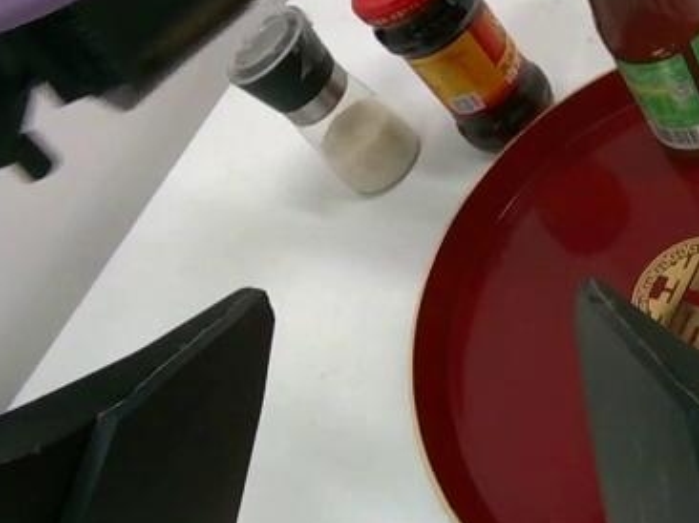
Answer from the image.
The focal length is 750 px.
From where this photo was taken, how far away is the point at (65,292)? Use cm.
Along the camera's viewing axis, the point at (65,292) is 79.9cm out.
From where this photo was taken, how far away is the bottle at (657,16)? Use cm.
Along the camera's viewing axis, the bottle at (657,16) is 29.9cm out.
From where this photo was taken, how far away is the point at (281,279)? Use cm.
Along the camera's viewing axis, the point at (281,279) is 55.7cm out.
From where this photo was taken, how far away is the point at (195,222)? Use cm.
Along the camera's viewing axis, the point at (195,222) is 68.1cm out.
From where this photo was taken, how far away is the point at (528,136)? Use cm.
Along the camera's viewing axis, the point at (528,136) is 43.0cm out.
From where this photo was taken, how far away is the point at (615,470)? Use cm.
Along the camera's viewing axis, the point at (615,470) is 11.5cm out.
